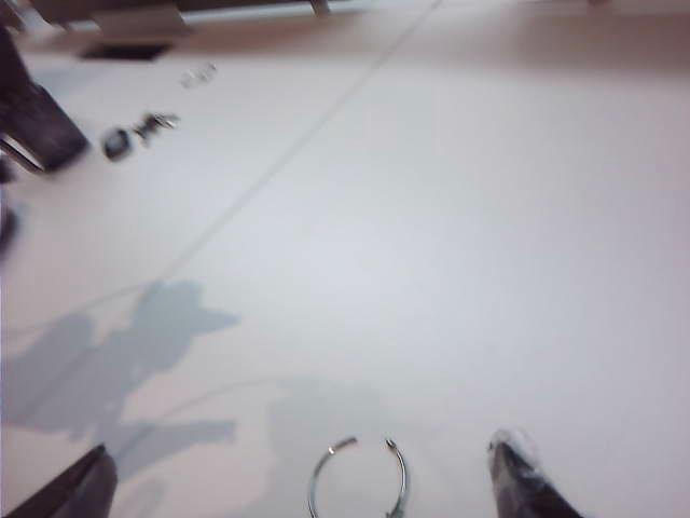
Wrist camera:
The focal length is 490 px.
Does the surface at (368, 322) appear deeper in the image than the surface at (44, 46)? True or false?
False.
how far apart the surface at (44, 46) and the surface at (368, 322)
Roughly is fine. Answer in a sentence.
In the real scene, the surface at (44, 46) and the surface at (368, 322) are separated by 55 in, point to point.
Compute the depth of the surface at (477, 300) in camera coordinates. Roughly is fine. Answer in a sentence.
The scene depth at the surface at (477, 300) is 12 in.
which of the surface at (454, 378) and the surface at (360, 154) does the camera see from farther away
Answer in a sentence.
In terms of distance to the camera, between the surface at (454, 378) and the surface at (360, 154) the larger belongs to the surface at (360, 154).
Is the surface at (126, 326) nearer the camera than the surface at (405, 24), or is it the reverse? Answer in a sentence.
Between the surface at (126, 326) and the surface at (405, 24), the lens is nearest to the surface at (126, 326).
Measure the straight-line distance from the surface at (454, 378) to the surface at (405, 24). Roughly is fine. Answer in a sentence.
Going straight from the surface at (454, 378) to the surface at (405, 24) covers 19 in.
